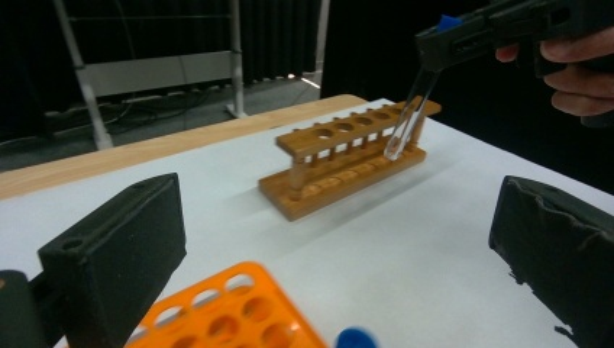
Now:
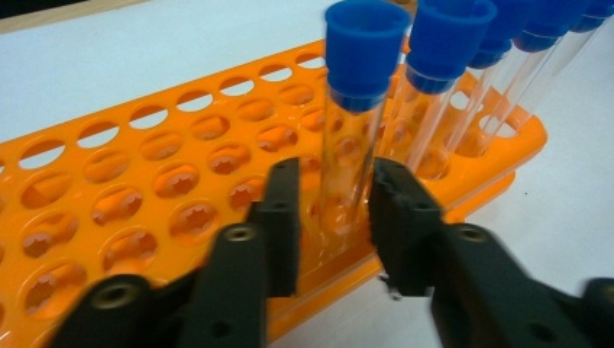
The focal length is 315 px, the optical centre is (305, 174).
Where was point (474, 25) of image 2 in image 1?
moved
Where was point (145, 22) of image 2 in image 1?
[46, 213]
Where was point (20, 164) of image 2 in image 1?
out of view
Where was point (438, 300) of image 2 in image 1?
on the gripper
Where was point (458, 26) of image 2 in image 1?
moved
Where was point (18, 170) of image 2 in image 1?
out of view
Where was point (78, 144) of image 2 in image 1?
out of view
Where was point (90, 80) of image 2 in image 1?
out of view
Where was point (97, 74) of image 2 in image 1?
out of view
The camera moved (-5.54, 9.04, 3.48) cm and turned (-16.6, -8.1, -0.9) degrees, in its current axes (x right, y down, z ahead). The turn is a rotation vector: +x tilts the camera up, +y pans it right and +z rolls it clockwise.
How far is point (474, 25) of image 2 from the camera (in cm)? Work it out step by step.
Match in image 1: it moved, so can't triangulate
Depth by eye ≈ 6.0 cm
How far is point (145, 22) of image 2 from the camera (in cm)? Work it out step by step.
Match in image 1: (46, 213)
Lens distortion: small
With the camera's turn undone = (46, 213) rotated by (16.6, 8.1, 0.9) degrees = (112, 118)
Disparity in y = 118 - 22 = 96 px
Pixels from centre = 118 - 174 = -56 px
Depth = (focal length * move down - pixels from centre * move ahead) / disparity = (315 * 9.04 - (-56) * 3.48) / 96 = (2847.6 - (-194.88)) / 96 = 3042.48 / 96 = 31.7 cm
